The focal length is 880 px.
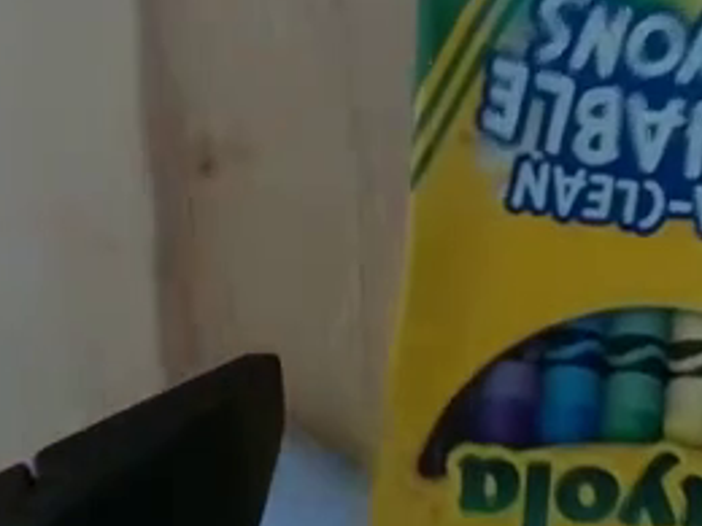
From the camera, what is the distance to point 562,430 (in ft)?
0.354

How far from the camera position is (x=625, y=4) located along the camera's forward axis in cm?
10.2

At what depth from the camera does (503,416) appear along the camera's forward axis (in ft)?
0.360

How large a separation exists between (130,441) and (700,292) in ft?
0.221

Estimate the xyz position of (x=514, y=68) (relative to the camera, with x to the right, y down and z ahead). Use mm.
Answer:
(20, -24, 106)

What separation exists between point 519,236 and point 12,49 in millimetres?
87

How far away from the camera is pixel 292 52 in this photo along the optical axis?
0.448ft

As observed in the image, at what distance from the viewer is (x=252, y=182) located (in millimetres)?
140

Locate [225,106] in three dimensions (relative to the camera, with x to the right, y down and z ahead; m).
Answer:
(-0.018, -0.024, 0.140)

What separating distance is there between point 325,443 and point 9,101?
0.072 meters

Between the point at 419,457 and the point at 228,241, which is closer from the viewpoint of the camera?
the point at 419,457

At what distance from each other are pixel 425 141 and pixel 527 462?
0.140 feet

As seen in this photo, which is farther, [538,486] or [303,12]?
[303,12]

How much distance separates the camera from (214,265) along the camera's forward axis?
0.142 meters

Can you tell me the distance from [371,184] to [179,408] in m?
0.054

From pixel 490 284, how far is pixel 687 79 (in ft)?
0.116

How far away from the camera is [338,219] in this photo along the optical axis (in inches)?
5.41

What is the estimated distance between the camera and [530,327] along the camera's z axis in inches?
4.29

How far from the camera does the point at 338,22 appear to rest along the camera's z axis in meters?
0.135

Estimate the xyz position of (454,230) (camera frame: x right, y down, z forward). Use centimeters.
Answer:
(1.3, -0.4, 11.0)
